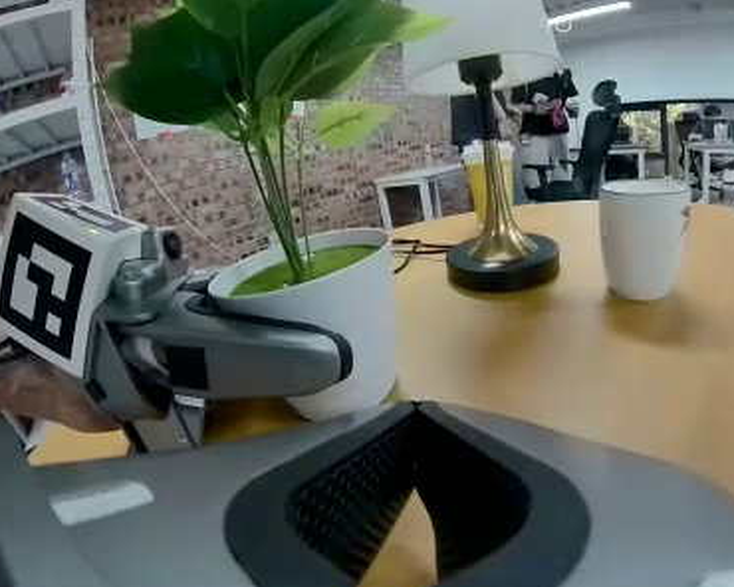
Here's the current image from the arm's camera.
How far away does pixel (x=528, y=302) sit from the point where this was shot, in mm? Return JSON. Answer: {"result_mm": 251}
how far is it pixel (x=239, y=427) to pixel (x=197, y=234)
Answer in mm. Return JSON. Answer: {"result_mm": 1955}
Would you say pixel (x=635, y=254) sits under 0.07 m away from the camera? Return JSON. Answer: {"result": false}
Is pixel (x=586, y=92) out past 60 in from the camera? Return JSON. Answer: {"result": true}
